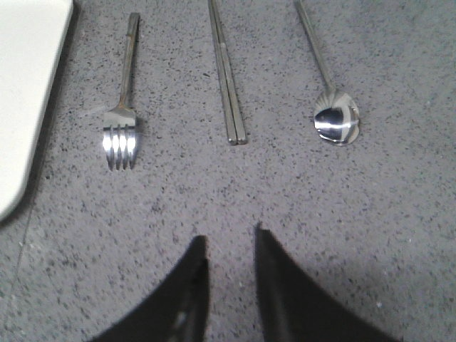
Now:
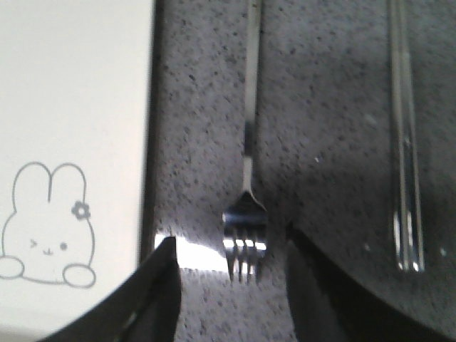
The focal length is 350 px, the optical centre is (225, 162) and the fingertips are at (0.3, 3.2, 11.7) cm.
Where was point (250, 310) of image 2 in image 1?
[125, 188]
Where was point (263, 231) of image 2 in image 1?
[133, 130]
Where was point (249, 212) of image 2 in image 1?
[122, 114]
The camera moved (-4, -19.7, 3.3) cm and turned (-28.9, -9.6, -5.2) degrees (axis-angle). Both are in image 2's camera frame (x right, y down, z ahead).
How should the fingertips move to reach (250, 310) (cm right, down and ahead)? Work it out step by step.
In image 1: (125, 188)
Lens distortion: small
Without the rotation = (125, 188) rotated by (28.9, 9.6, 5.2) degrees = (187, -4)
Parallax in y = -4 − 310 = -314 px
Pixels from centre = -4 − 162 = -166 px
Depth = (focal length × move down − pixels from centre × move ahead) / parallax = (350 × (-19.7) − (-166) × 3.3) / (-314) = (-6895 − (-547.8)) / (-314) = -6347.2 / (-314) = 20.2 cm
Right of the camera = (x − centre x) × depth / focal length = (250 − 225) × 20.2 / 350 = 1.4 cm
Down from the camera = (y − centre y) × depth / focal length = (310 − 162) × 20.2 / 350 = 8.5 cm
From the fingertips = (right, down, depth) − fingertips = (1.4, 8.5, 20.2) − (0.3, 3.2, 11.7) = (1.1, 5.3, 8.5) cm
Is that point where the fingertips would close? no
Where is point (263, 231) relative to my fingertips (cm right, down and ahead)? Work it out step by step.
In image 1: (133, 130)
Lens distortion: small
Without the rotation = (133, 130) rotated by (28.9, 9.6, 5.2) degrees = (195, -78)
Parallax in y = -78 − 231 = -309 px
Pixels from centre = -78 − 162 = -240 px
Depth = (focal length × move down − pixels from centre × move ahead) / parallax = (350 × (-19.7) − (-240) × 3.3) / (-309) = (-6895 − (-792)) / (-309) = -6103 / (-309) = 19.8 cm
Right of the camera = (x − centre x) × depth / focal length = (263 − 225) × 19.8 / 350 = 2.1 cm
Down from the camera = (y − centre y) × depth / focal length = (231 − 162) × 19.8 / 350 = 3.9 cm
From the fingertips = (right, down, depth) − fingertips = (2.1, 3.9, 19.8) − (0.3, 3.2, 11.7) = (1.8, 0.7, 8.1) cm
Is that point where the fingertips would close? no
